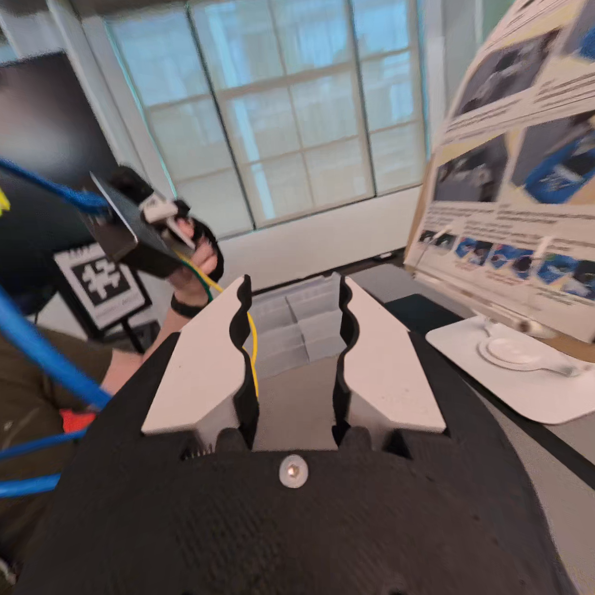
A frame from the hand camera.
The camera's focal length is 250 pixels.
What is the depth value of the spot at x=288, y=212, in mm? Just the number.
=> 2987
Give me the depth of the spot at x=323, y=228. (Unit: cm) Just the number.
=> 305.6
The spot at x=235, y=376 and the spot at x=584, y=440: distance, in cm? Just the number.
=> 41.1
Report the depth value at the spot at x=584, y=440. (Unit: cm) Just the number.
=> 27.5
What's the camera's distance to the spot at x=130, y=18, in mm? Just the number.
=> 2216
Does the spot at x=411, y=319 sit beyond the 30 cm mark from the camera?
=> yes
